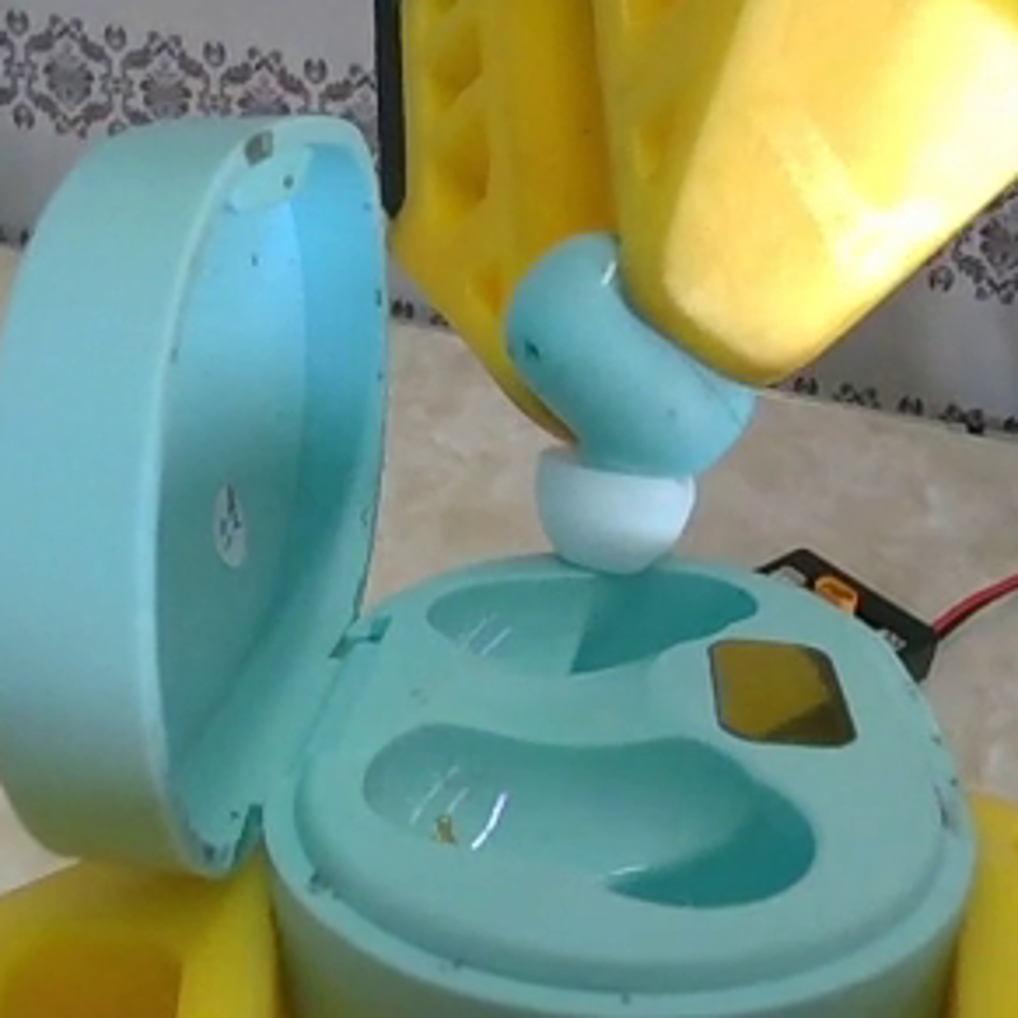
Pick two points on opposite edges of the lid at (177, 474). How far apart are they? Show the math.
Physical size ≈ 3.6 cm
Edge pixels: (137, 862), (215, 121)
Apparent size = √((215 − 137)² + (862 − 121)²) = 745 px
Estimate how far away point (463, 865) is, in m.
0.067
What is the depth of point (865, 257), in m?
0.103
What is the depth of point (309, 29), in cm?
75.3
